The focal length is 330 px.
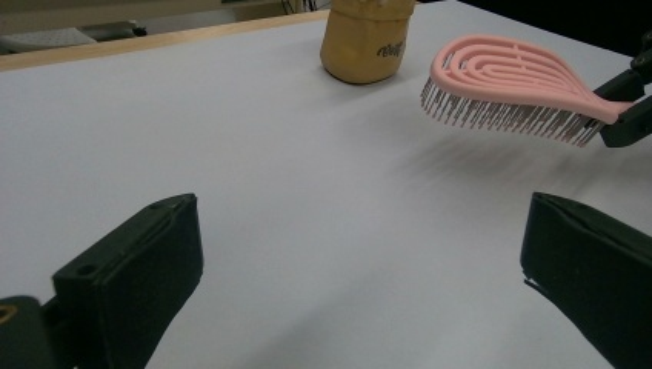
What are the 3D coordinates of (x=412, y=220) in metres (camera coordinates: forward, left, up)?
(0.200, -0.052, -0.022)

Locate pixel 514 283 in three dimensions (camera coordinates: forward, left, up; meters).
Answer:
(0.173, -0.098, -0.052)

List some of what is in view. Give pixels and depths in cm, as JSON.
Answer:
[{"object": "dark bristles", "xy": [500, 116], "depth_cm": 21.3}]

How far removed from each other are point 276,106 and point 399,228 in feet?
0.499

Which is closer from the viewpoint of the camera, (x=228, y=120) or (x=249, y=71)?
(x=228, y=120)

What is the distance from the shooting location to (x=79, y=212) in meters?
0.180

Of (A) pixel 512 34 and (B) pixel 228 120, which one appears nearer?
(B) pixel 228 120

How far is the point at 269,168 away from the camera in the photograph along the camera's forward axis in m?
0.222

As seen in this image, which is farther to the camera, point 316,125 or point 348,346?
point 316,125

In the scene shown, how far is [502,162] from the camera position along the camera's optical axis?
0.254m

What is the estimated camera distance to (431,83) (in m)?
0.218

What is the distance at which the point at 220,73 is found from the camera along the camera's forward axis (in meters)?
0.319

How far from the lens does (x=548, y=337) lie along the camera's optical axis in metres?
0.153

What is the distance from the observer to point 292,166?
0.226m

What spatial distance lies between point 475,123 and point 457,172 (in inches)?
1.46

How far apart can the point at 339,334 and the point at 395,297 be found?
3.4cm

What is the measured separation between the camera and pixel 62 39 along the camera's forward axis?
4.788ft

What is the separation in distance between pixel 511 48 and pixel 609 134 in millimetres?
85
